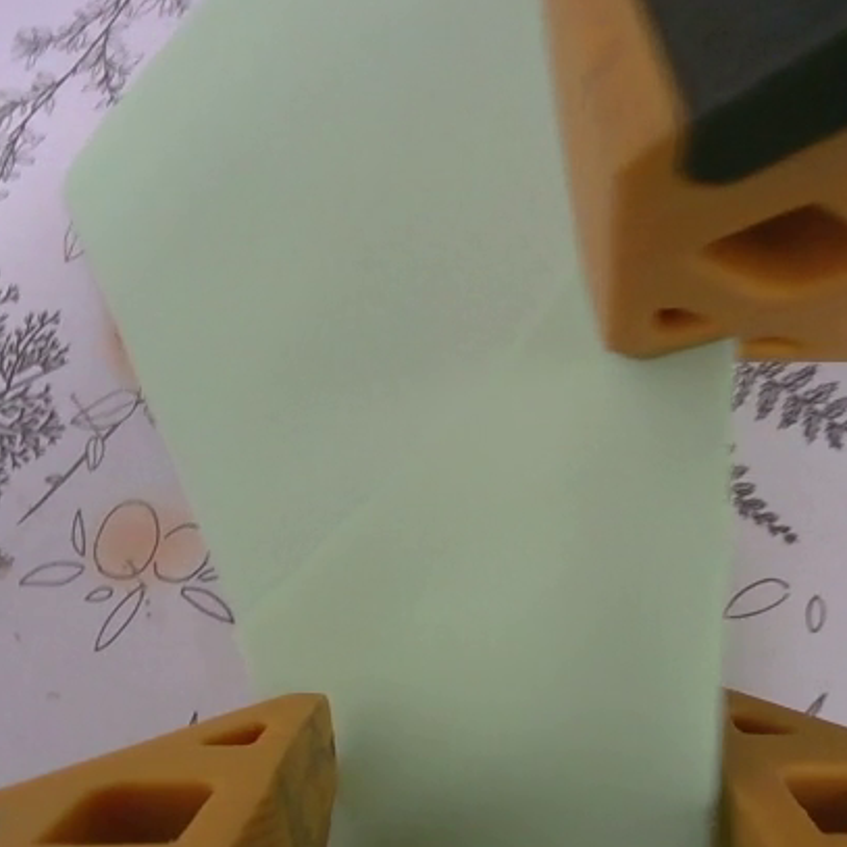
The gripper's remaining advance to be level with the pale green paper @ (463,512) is 23mm.
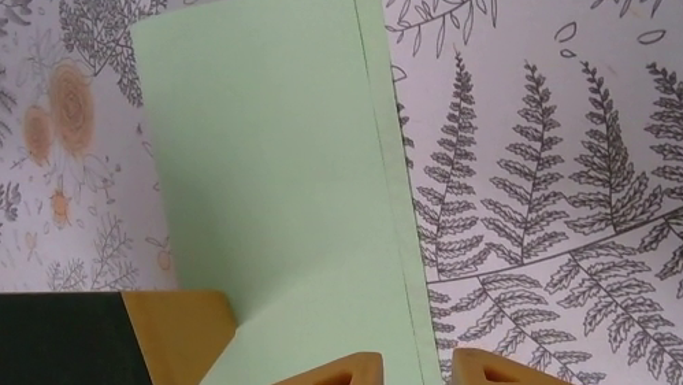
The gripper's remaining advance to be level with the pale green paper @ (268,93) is 93mm.
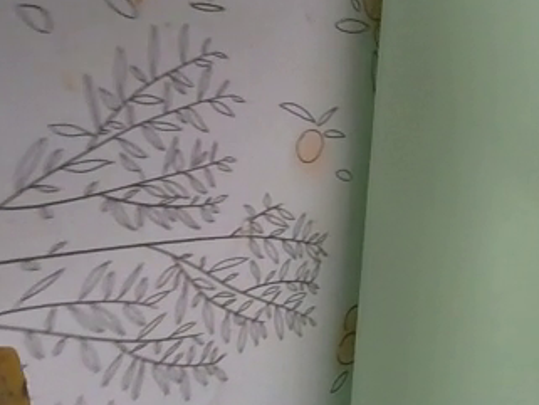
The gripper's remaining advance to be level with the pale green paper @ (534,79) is 61mm.
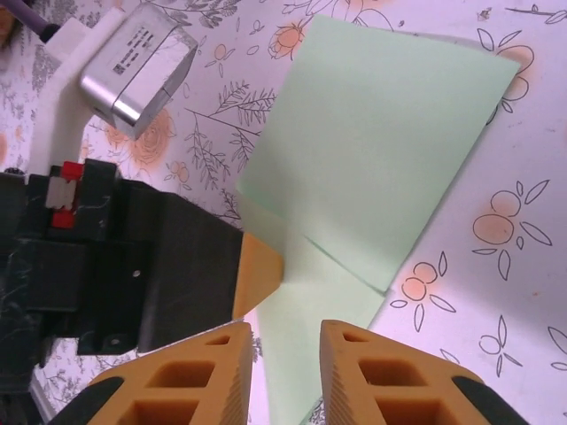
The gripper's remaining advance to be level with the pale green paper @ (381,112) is 87mm.
